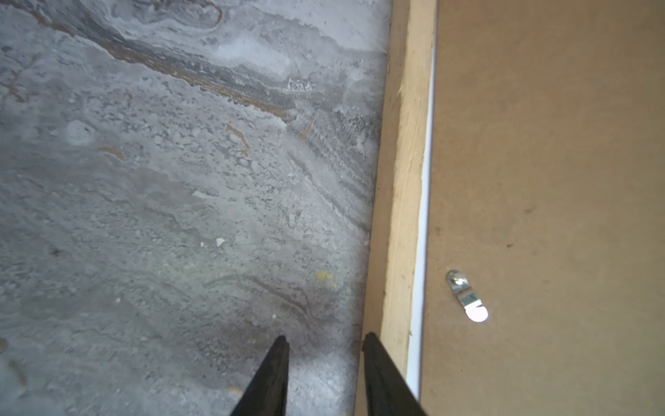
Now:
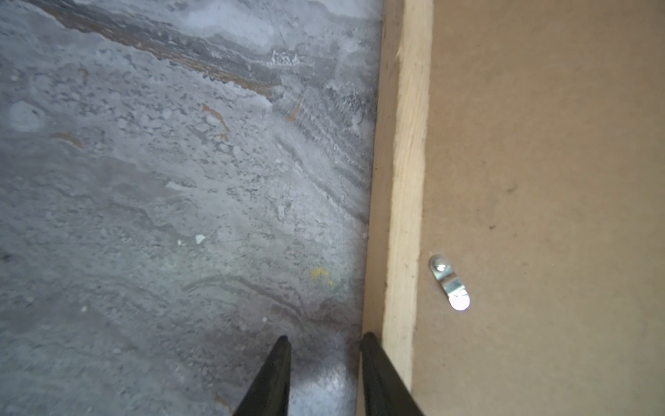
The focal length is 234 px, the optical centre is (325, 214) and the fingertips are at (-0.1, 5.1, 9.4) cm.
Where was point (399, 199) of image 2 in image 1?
[398, 217]
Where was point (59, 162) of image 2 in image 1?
[104, 171]
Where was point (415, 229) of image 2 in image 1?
[411, 244]
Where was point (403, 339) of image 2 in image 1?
[399, 343]
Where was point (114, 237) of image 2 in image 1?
[147, 238]
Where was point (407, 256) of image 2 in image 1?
[404, 268]
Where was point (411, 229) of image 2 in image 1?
[408, 244]
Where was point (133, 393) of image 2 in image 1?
[156, 378]
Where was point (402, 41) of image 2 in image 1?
[403, 80]
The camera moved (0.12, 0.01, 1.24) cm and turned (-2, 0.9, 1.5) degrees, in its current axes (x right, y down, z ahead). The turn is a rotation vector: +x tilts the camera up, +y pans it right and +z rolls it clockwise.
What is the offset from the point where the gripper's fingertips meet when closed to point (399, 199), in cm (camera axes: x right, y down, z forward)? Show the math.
In image 1: (398, 217)
Lens distortion: small
Without the rotation = (398, 217) rotated by (2, -0.9, -1.5) degrees = (394, 207)
Parallax in y = 207 - 199 = 8 px, too small to triangulate
Depth by eye ≈ 9.5 cm
Right of the camera = (x - centre x) · depth / focal length = (399 - 325) · 9.5 / 234 = 3.0 cm
Down from the camera = (y - centre y) · depth / focal length = (199 - 214) · 9.5 / 234 = -0.6 cm
From the fingertips = (right, down, depth) - fingertips = (3.0, -0.6, 9.5) - (-0.1, 5.1, 9.4) = (3.1, -5.7, 0.1) cm
Is that point where the fingertips would close? no
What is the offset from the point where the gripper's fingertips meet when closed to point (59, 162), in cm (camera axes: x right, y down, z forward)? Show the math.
In image 1: (104, 171)
Lens distortion: small
Without the rotation = (104, 171) rotated by (2, -0.9, -1.5) degrees = (94, 168)
Parallax in x = 94 - 59 = 35 px
Pixels from centre = 94 - 325 = -231 px
Depth = (focal length · move right - pixels from centre · move ahead) / parallax = (234 · 0.12 - (-231) · 1.24) / 35 = (28.08 - (-286.44)) / 35 = 314.52 / 35 = 9.0 cm
Right of the camera = (x - centre x) · depth / focal length = (59 - 325) · 9.0 / 234 = -10.2 cm
Down from the camera = (y - centre y) · depth / focal length = (162 - 214) · 9.0 / 234 = -2.0 cm
From the fingertips = (right, down, depth) - fingertips = (-10.2, -2.0, 9.0) - (-0.1, 5.1, 9.4) = (-10.1, -7.1, -0.4) cm
Is that point where the fingertips would close? no
